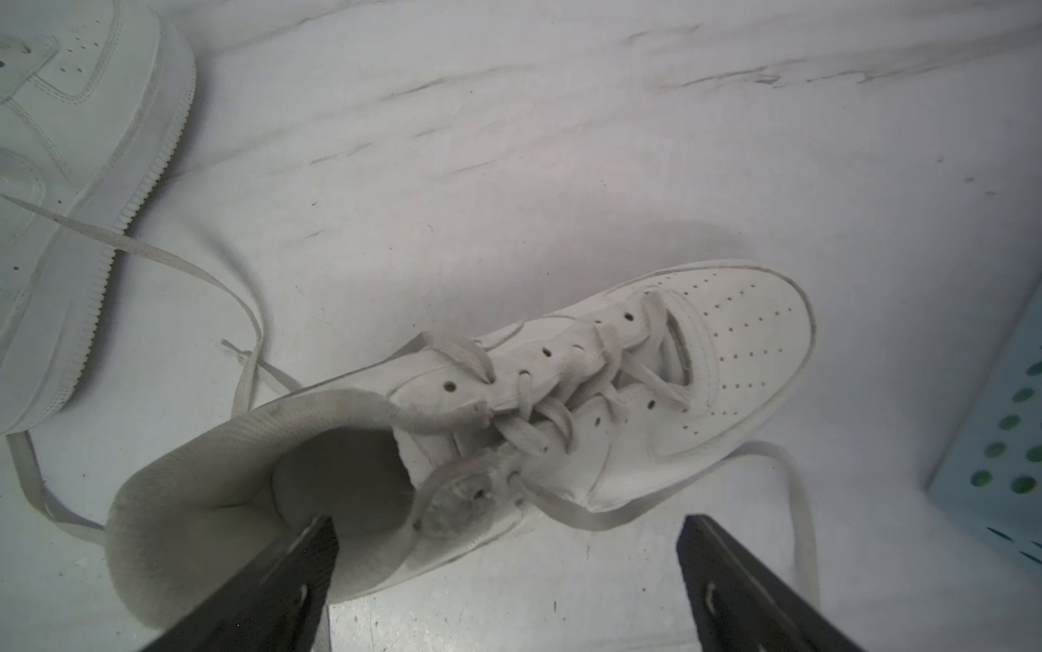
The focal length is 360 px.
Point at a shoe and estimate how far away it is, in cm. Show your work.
Pixel: (573, 415)
Edge pixels: (105, 543), (811, 350)
Size in pixels = √((811 - 105)² + (543 - 350)²) = 732 px
True size ≈ 26.6 cm
Depth = focal length × true size / size in pixels = 360 × 26.6 / 732 = 13.1 cm
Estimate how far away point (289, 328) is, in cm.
23.8
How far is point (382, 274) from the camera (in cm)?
24.0
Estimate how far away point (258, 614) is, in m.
0.068
